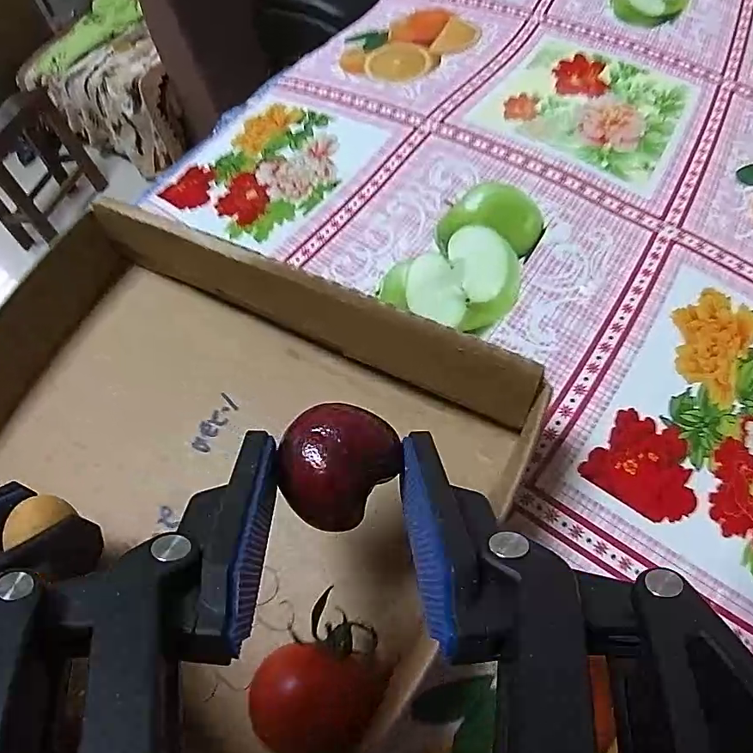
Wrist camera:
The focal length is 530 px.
Turn the image a quarter turn anticlockwise: which of the dark red fruit at column 338, row 465 or the tomato at column 311, row 700 is then nearer the right-hand edge? Format: JSON
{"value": "the tomato"}
In OpenGL-style texture coordinates with v = 0 at the bottom of the image, which has the greater v, the dark red fruit at column 338, row 465 or the tomato at column 311, row 700? Format: JSON
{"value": "the dark red fruit"}
